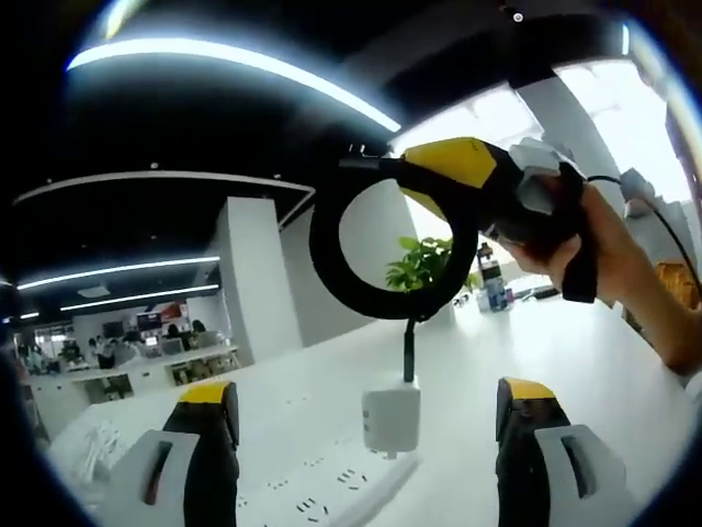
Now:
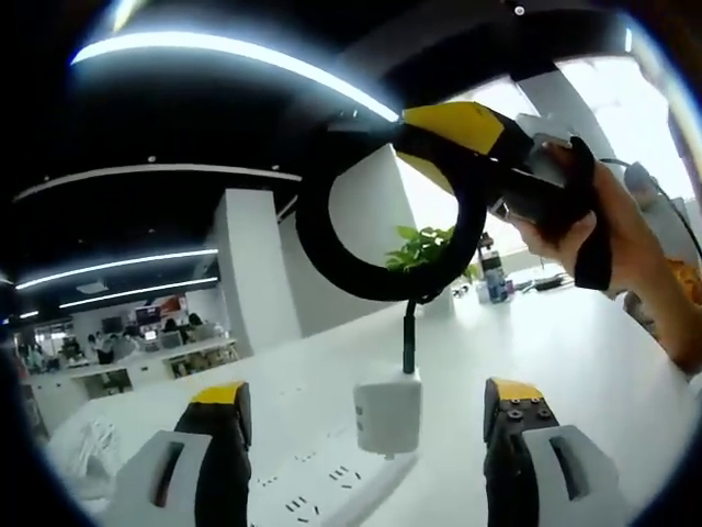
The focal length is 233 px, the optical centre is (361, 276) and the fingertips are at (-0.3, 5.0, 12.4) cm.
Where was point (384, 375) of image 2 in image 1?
[387, 383]
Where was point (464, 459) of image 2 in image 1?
[466, 462]
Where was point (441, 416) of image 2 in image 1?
[442, 423]
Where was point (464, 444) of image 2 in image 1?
[465, 448]
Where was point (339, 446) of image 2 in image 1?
[346, 452]
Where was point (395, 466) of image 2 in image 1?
[399, 470]
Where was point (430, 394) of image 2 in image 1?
[428, 401]
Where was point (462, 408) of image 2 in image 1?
[463, 415]
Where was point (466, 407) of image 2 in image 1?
[467, 414]
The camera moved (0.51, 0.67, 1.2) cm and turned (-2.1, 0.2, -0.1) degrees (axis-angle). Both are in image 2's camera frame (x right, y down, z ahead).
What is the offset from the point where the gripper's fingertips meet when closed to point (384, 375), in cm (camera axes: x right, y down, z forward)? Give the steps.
Match in image 1: (387, 383)
Lens distortion: small
Without the rotation = (387, 383) rotated by (2.1, -0.2, 0.1) degrees = (386, 373)
Parallax in x = 386 - 384 = 2 px, too small to triangulate
Estimated depth ≈ 11.7 cm
Right of the camera ≈ 1.2 cm
Down from the camera ≈ 5.3 cm
Offset = (right, down, depth) - fingertips = (1.2, 5.3, 11.7) - (-0.3, 5.0, 12.4) = (1.5, 0.3, -0.7) cm
Between the fingers? yes
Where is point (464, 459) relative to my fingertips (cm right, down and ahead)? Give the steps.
Match in image 1: (466, 462)
Lens distortion: too large to triangulate
Estimated depth ≈ 13.8 cm
Right of the camera ≈ 8.8 cm
Down from the camera ≈ 15.6 cm
Offset = (right, down, depth) - fingertips = (8.8, 15.6, 13.8) - (-0.3, 5.0, 12.4) = (9.1, 10.6, 1.4) cm
Between the fingers? no
